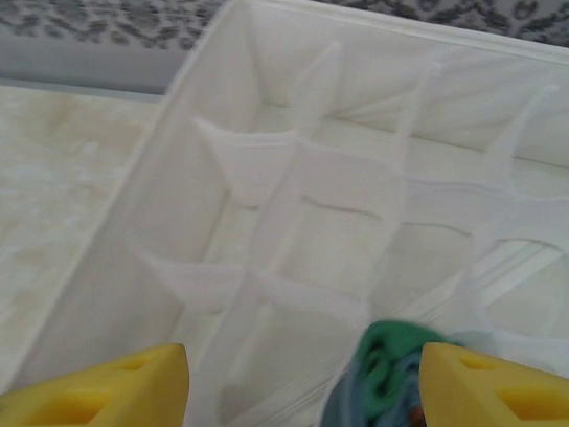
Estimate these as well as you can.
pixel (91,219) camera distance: 12.8 inches
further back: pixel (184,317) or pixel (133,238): Pixel (184,317)
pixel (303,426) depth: 9.9 inches
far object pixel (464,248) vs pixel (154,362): Pixel (464,248)
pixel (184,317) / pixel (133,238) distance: 3.7 inches
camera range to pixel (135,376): 3.0 inches
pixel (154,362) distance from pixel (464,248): 9.5 inches
